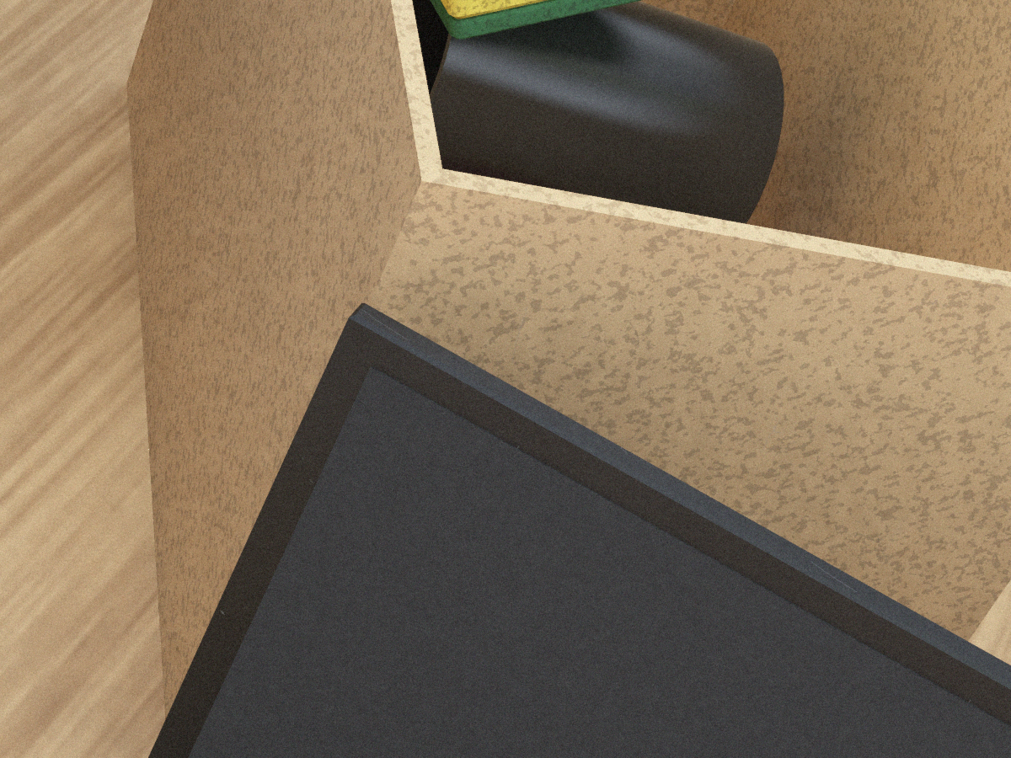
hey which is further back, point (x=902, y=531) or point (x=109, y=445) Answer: The more distant is point (x=109, y=445).
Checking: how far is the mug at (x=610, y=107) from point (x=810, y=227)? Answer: Somewhere around 9.7 centimeters.
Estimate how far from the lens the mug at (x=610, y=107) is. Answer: Estimated at 82.1 centimeters.
